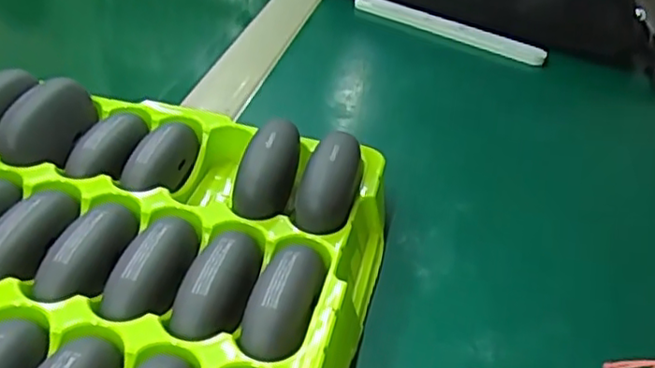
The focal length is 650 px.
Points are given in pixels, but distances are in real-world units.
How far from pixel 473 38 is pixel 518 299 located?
29.2 centimetres

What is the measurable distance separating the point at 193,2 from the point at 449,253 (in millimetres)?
640

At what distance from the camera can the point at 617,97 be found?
540 millimetres

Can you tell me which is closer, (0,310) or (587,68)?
(0,310)

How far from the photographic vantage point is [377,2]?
0.589 metres

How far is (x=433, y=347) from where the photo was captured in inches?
11.72

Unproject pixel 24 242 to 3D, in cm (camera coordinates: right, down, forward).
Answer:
(-13.3, 2.6, 28.6)

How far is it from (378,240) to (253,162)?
77 millimetres

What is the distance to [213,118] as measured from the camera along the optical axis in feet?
1.234

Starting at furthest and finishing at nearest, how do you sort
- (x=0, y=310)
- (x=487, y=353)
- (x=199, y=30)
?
(x=199, y=30) → (x=487, y=353) → (x=0, y=310)

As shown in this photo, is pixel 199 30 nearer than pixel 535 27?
No

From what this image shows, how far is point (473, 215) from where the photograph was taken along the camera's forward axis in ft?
1.257

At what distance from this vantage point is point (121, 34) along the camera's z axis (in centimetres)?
90.0

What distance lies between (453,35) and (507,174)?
0.178 metres

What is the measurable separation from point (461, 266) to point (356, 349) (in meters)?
0.087

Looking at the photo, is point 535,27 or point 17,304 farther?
point 535,27

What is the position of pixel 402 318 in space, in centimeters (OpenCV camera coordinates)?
(3.6, 6.4, 30.9)

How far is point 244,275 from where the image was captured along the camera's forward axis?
11.07 inches

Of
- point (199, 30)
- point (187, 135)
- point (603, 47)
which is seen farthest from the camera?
point (199, 30)

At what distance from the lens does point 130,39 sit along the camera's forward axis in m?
0.907

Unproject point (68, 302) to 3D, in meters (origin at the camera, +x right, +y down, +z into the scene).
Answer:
(-0.103, 0.047, 0.258)

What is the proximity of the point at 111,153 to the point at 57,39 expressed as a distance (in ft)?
2.159

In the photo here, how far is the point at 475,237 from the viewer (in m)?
0.364
